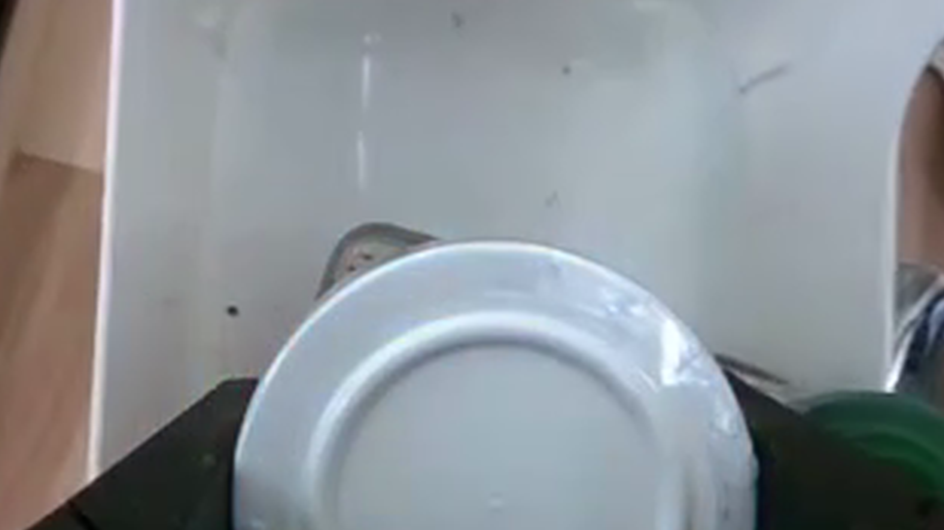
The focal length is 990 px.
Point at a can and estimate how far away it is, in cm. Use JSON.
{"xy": [491, 504], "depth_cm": 8.1}
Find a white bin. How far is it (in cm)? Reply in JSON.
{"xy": [208, 56], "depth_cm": 22.5}
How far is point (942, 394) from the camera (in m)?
0.214
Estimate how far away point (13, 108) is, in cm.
22.7
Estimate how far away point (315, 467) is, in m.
0.082
